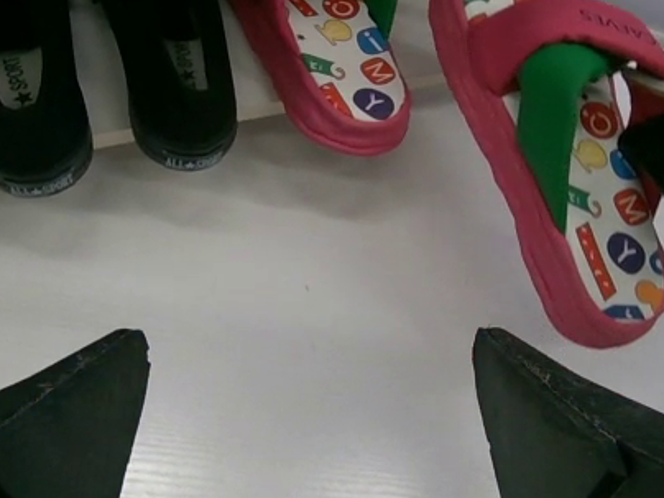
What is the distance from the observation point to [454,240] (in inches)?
20.08

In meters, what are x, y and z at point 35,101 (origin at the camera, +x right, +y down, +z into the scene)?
(-0.153, -0.076, 0.334)

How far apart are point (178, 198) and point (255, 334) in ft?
0.382

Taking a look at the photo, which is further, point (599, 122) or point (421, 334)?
point (421, 334)

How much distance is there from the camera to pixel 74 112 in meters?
0.357

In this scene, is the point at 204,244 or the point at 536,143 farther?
the point at 204,244

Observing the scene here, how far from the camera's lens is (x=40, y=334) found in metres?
0.402

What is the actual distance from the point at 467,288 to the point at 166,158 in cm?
24.4

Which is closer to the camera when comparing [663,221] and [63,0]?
[63,0]

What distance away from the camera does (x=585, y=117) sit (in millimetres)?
383

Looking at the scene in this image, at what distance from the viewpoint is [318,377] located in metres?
0.433

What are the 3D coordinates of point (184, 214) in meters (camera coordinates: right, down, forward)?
(-0.106, -0.025, 0.464)

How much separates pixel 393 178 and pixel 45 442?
1.453 feet

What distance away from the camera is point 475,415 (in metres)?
0.448

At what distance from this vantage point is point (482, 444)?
0.439 metres

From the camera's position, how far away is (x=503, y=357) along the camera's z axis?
0.129 meters

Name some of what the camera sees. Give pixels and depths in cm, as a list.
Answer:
- black strap shoes (4, 32): 37.2 cm

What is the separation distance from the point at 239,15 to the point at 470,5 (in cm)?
16.8
